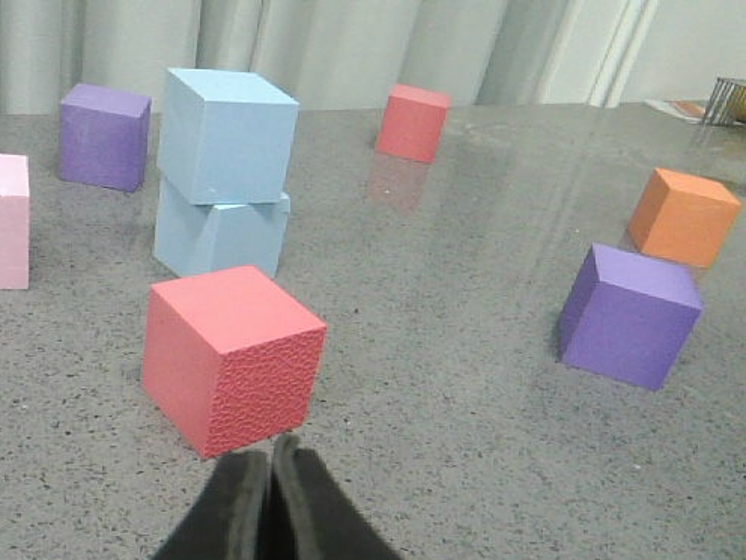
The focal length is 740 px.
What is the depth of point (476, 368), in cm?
44.5
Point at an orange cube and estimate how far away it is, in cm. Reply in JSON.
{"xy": [685, 214], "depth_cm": 63.8}
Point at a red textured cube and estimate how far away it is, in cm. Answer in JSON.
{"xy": [414, 113], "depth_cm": 75.9}
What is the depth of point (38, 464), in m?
0.320
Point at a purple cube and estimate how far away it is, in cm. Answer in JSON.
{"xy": [632, 309], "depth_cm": 43.9}
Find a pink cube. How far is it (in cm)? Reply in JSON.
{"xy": [230, 357], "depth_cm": 31.1}
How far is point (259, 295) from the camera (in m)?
0.352
